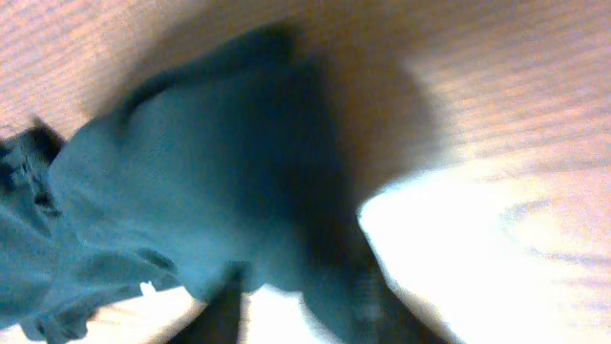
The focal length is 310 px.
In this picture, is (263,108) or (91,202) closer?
(263,108)

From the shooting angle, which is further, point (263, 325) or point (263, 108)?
point (263, 325)

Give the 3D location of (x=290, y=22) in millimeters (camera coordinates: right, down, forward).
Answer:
(-5, -67, 140)

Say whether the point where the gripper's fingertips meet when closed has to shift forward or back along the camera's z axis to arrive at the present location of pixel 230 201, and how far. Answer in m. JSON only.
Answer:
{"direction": "forward", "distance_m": 0.046}

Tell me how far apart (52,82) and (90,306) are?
0.677 ft

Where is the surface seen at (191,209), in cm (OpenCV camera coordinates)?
(-5.3, 1.9, 14.8)

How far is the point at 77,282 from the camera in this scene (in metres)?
0.236

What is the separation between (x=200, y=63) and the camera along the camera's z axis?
0.157 m

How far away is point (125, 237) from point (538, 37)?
0.237 meters

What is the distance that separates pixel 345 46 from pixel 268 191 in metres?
0.075

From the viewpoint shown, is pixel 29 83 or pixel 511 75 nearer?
pixel 511 75

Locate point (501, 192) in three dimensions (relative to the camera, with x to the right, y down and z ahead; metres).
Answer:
(0.101, 0.011, 0.156)

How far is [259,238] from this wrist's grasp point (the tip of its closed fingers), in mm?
53

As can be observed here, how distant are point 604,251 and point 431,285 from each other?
0.287 feet

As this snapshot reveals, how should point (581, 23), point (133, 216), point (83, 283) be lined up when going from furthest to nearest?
point (83, 283) > point (133, 216) > point (581, 23)

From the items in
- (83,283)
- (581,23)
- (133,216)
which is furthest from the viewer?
(83,283)

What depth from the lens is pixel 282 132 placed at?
144 mm

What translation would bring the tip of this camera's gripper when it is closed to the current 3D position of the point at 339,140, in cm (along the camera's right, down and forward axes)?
(1.9, -5.0, 6.5)

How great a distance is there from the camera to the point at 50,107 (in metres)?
0.194

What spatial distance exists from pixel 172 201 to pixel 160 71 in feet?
0.233

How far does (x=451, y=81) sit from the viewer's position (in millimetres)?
137

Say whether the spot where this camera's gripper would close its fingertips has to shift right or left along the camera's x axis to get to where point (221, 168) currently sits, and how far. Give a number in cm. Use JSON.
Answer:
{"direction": "left", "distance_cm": 3.6}

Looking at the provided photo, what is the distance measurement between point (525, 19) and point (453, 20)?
26 millimetres

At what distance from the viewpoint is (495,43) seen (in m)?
0.127

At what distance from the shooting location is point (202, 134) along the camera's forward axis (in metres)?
0.139

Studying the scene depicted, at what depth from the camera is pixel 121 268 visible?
22.6 cm

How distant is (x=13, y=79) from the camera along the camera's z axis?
0.622ft
